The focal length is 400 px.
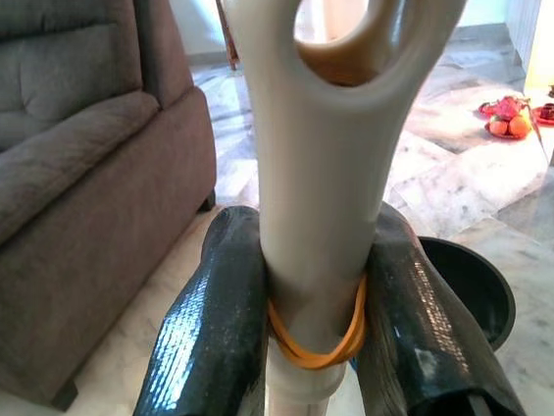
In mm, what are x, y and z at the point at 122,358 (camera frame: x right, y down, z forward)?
(-411, 399, 1071)

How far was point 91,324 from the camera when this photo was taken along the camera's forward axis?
957mm

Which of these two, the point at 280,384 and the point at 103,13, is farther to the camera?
the point at 103,13

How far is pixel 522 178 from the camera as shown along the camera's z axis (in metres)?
1.37

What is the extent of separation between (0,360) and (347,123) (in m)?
1.03

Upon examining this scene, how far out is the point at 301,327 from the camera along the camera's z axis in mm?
79

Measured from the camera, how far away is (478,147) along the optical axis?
156.5 centimetres

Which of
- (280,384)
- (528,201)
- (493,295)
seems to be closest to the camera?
(280,384)

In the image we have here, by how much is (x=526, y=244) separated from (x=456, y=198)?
0.889ft

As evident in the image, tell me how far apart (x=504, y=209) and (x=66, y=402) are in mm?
1336

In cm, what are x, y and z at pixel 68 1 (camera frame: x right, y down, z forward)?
(-50.7, -50.1, 95.8)

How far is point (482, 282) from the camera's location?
771 mm

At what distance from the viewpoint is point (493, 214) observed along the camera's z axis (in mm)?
1255

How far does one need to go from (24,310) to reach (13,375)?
5.90 inches

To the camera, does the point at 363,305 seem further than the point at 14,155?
No

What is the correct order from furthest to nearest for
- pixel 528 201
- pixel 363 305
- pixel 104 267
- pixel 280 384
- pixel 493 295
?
pixel 528 201 > pixel 104 267 > pixel 493 295 > pixel 280 384 > pixel 363 305

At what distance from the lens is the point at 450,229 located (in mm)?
1236

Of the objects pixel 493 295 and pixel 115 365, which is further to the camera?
pixel 115 365

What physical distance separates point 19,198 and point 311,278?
92.9 centimetres

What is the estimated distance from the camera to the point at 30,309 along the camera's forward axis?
84.7 cm

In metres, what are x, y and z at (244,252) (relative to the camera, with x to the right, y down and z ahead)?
(-0.006, 0.008, 0.071)

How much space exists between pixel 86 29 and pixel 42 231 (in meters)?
0.51

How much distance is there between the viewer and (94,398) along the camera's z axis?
98.7 cm
